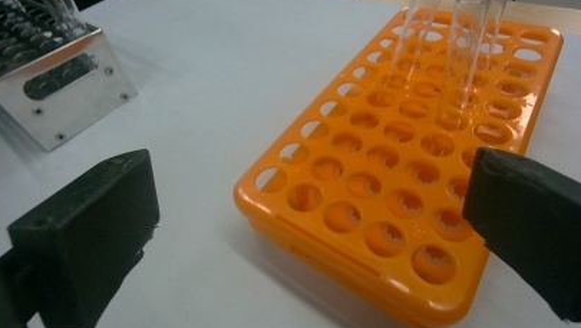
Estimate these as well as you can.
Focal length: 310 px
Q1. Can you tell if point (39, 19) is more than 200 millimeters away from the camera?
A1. yes

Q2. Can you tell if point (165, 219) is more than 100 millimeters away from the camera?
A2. yes

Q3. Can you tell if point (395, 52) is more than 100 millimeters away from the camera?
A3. yes

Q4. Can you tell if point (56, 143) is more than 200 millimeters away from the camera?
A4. yes

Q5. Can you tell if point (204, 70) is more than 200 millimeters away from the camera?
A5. yes

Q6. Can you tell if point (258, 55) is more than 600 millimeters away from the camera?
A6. no

